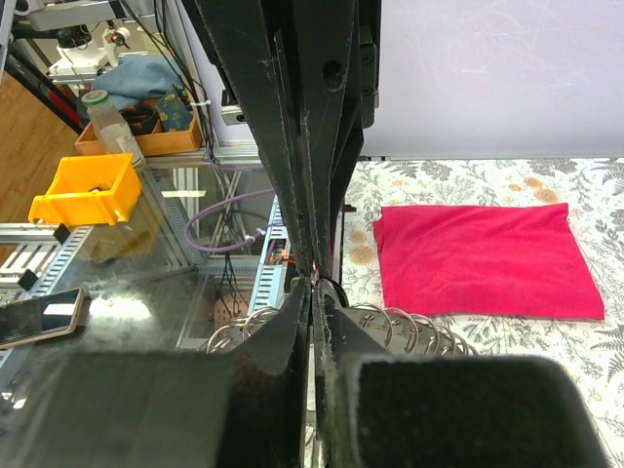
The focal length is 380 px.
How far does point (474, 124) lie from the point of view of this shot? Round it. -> 78 centimeters.
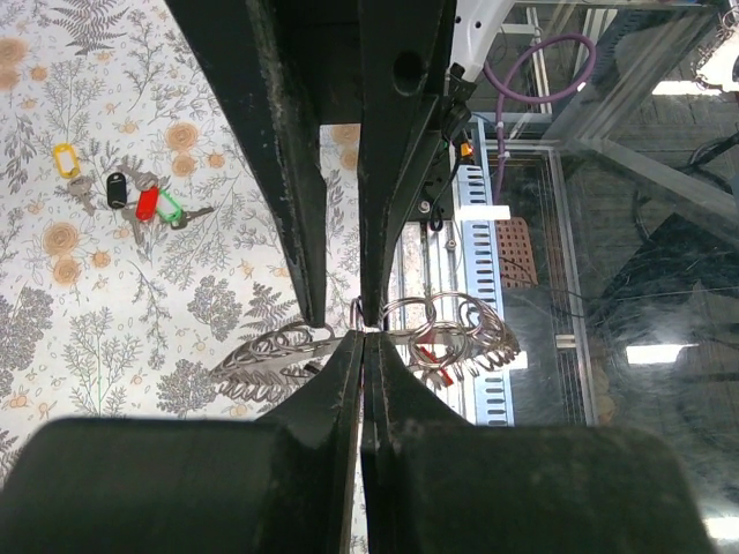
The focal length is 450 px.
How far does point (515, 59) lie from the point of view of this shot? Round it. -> 61 centimeters.
